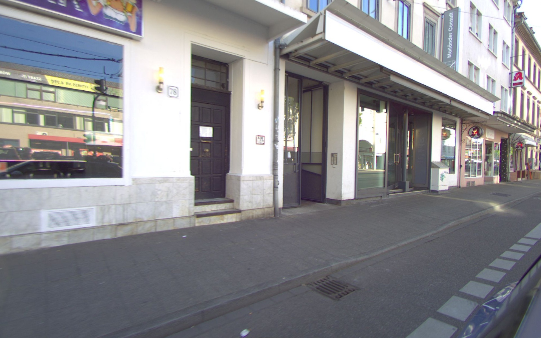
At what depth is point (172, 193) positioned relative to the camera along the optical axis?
5.06 m

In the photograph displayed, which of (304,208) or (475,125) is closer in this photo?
(304,208)

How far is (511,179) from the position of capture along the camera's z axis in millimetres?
20848

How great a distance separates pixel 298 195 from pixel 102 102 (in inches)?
257

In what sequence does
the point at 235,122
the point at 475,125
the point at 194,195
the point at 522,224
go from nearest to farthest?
the point at 194,195 → the point at 235,122 → the point at 522,224 → the point at 475,125

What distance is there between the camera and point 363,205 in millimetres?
8161

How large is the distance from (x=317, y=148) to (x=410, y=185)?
19.4 ft

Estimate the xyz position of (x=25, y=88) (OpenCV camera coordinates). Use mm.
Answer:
(-7017, -2170, 8141)

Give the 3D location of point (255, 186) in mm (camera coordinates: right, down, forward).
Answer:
(-260, 431, 6176)

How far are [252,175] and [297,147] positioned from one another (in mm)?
2265

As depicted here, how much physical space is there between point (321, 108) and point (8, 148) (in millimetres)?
7501

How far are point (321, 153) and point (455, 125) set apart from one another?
9.69 metres

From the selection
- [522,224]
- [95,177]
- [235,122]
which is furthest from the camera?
[522,224]

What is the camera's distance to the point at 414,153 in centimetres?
1258

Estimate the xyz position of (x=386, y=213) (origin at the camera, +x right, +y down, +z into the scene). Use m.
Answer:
(3.18, 1.23, 7.44)

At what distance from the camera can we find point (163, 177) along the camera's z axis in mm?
4957

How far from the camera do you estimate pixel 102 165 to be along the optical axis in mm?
4410

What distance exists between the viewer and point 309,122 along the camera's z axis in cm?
934

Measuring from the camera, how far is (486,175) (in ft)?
62.0

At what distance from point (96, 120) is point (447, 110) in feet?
46.2

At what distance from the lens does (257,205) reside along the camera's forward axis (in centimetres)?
624

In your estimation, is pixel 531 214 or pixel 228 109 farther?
pixel 531 214

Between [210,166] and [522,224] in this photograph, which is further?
[522,224]
